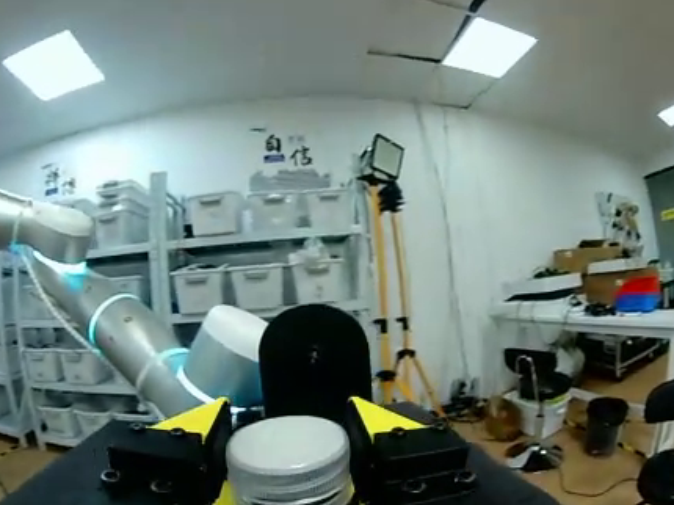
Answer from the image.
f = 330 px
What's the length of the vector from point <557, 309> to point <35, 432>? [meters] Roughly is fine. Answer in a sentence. Point <35, 432> lies at a distance from point <557, 309> of about 3.34 meters.
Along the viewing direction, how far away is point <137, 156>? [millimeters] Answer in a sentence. The distance between the lens and point <137, 156> is 2156 millimeters.
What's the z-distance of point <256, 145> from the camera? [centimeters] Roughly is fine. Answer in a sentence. The estimated depth of point <256, 145> from the camera is 235 centimeters.
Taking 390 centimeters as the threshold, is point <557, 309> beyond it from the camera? No.
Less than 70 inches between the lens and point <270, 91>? No.
